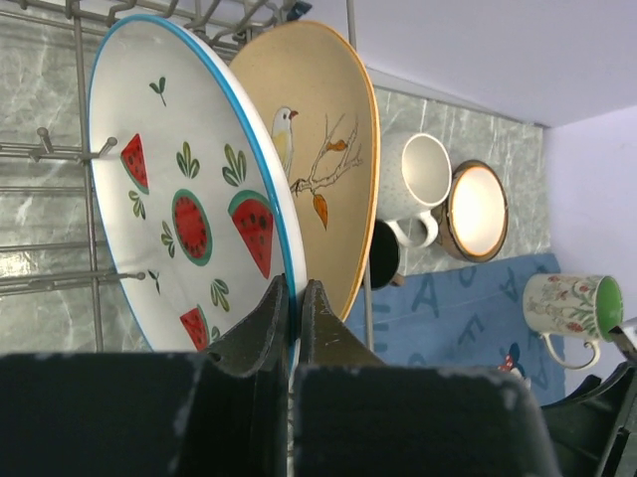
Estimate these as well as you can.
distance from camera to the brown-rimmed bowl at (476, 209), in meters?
0.517 m from the camera.
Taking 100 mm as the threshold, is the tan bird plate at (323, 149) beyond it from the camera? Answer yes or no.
Yes
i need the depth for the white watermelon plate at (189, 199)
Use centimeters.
The white watermelon plate at (189, 199) sits about 19.5 cm away.
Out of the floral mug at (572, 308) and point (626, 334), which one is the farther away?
The floral mug at (572, 308), I'd say.
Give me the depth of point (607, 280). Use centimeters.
I'd estimate 59.5 cm.
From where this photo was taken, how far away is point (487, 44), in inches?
It's 17.0 in away.
